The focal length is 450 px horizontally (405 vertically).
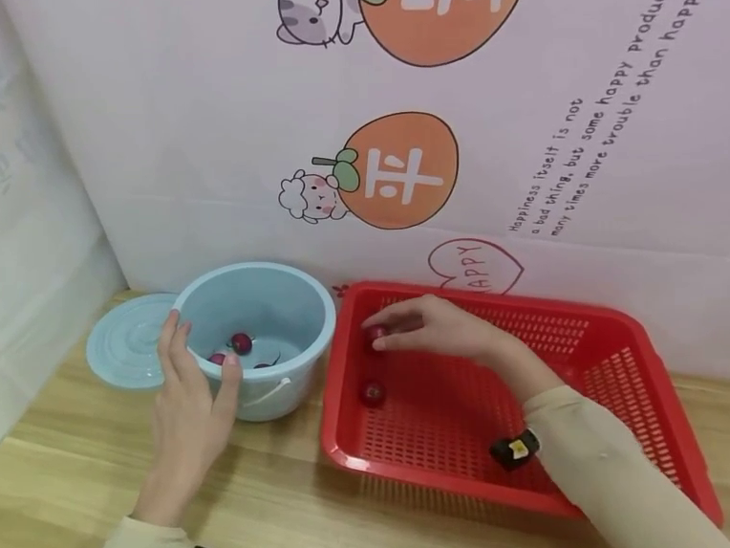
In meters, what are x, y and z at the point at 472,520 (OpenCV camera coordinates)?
(0.110, 0.294, 0.538)

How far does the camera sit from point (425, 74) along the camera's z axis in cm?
42.6

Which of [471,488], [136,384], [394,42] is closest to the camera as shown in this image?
[394,42]

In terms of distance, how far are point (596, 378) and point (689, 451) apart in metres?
0.137

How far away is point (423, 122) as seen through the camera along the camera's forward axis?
0.463m

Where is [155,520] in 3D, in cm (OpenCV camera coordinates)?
(-18.3, 24.2, 38.0)

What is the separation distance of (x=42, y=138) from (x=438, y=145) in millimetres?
476

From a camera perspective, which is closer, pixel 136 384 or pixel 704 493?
pixel 704 493

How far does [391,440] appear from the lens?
1.900 ft

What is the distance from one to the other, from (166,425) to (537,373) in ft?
1.182

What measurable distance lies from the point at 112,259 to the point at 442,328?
0.528 metres

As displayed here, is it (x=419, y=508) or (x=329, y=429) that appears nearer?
(x=329, y=429)

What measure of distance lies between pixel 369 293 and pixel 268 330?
0.164 m

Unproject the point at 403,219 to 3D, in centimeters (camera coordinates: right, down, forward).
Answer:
(4.3, -7.2, 55.7)

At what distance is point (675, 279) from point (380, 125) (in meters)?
0.383

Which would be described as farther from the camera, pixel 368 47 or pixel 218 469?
pixel 218 469

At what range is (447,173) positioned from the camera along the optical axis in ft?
1.653

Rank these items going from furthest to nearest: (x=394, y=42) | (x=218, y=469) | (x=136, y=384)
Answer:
(x=136, y=384) → (x=218, y=469) → (x=394, y=42)

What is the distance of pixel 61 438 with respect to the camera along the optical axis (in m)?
0.521

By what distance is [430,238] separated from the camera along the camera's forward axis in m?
0.577

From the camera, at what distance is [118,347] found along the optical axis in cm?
62.1

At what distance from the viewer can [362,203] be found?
1.773 feet

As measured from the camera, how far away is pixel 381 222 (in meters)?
0.565
